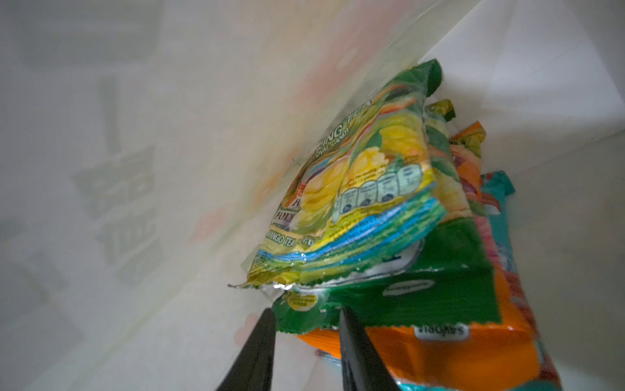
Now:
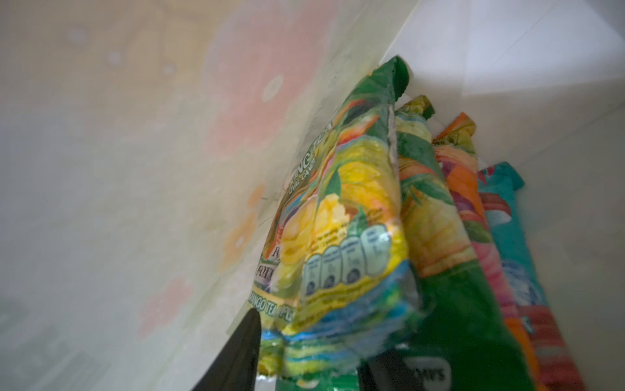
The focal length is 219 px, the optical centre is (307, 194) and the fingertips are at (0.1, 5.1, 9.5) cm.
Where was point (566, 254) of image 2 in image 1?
[539, 249]
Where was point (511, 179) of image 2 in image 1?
[504, 186]
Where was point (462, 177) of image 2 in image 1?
[469, 169]
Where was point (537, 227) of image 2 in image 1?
[520, 225]
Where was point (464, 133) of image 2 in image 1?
[475, 138]
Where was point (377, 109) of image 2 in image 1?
[415, 94]
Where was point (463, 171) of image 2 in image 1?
[470, 166]
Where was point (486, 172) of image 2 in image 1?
[485, 177]
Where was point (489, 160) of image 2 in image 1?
[489, 167]
